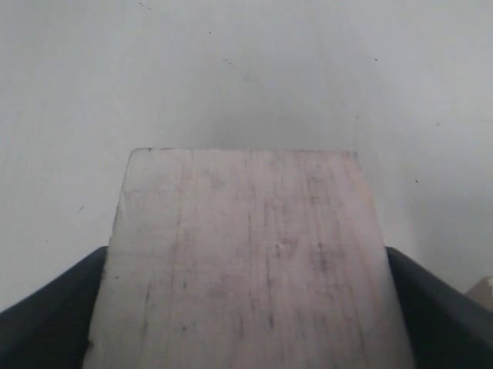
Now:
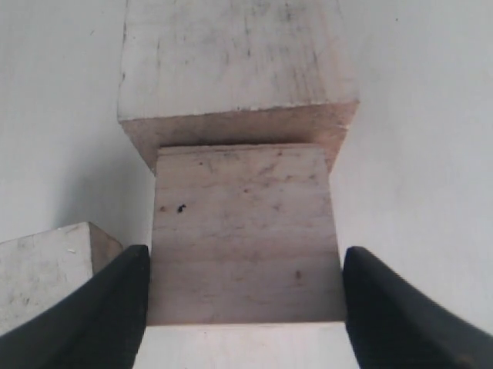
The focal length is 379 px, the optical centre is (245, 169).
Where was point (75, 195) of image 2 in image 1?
out of view
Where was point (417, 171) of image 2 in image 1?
out of view
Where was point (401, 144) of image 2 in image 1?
hidden
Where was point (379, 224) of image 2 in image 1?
out of view
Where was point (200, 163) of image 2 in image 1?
out of view
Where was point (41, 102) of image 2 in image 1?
hidden
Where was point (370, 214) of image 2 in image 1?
out of view
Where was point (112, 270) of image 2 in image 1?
on the gripper
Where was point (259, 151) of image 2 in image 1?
out of view
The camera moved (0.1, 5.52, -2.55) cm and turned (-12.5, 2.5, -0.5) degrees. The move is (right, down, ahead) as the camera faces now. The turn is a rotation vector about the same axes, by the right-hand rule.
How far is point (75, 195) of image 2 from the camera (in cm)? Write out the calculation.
Match in image 1: out of view, so can't triangulate
Estimated depth ≈ 19.5 cm
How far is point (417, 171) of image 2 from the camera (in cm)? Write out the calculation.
Match in image 1: out of view, so can't triangulate
Estimated depth ≈ 18.8 cm
